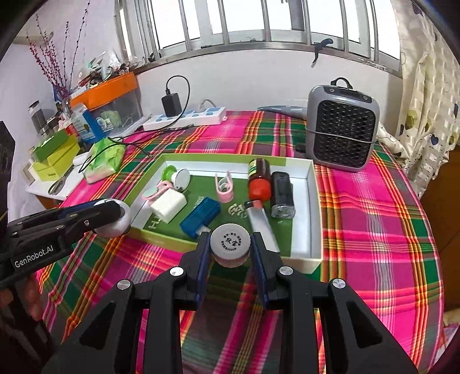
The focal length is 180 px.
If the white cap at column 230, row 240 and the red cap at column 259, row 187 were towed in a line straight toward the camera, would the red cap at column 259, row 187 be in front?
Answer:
no
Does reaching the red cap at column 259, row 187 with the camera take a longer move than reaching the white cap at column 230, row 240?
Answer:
yes
